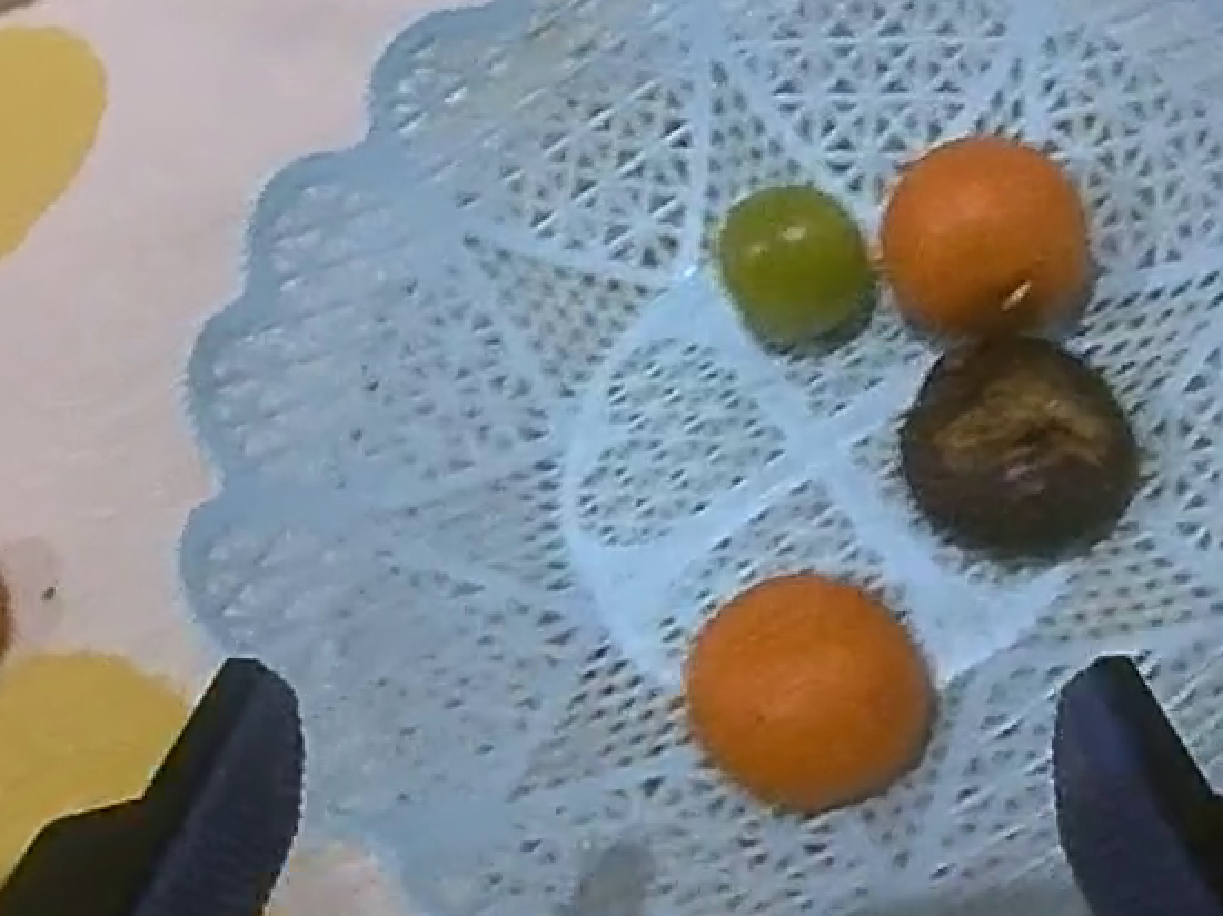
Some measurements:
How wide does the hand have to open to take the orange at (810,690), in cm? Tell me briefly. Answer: The physical width of the orange at (810,690) comes out to 3.7 cm.
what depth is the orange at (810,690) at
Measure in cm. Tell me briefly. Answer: The distance between the lens and the orange at (810,690) is 20.2 cm.
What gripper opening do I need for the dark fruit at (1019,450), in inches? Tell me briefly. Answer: The true width of the dark fruit at (1019,450) is 1.5 in.
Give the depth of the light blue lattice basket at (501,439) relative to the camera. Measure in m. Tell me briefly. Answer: Measured from the camera, the light blue lattice basket at (501,439) is 0.275 m away.
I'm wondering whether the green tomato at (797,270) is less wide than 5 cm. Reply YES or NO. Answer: YES
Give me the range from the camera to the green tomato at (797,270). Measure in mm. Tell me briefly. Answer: The camera is separated from the green tomato at (797,270) by 255 mm.
